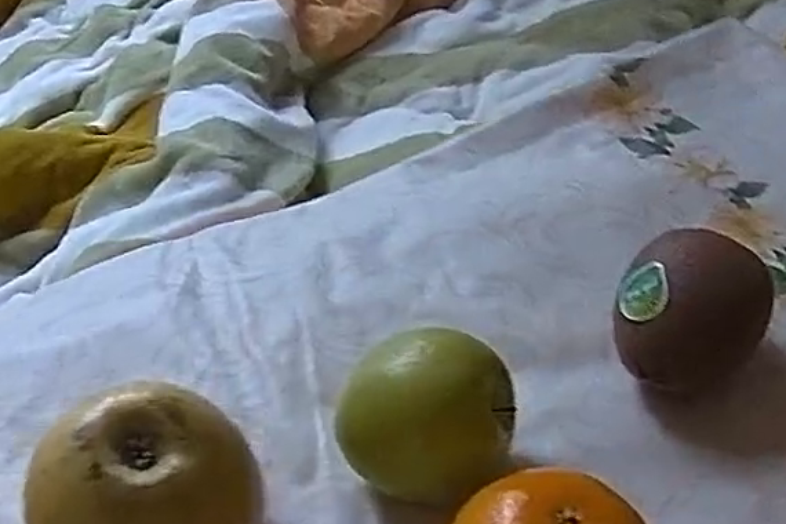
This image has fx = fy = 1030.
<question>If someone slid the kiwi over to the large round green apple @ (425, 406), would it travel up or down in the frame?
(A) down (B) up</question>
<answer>(A)</answer>
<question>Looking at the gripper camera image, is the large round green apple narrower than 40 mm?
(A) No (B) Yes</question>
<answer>(A)</answer>
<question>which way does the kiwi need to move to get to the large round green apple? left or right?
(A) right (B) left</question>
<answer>(B)</answer>
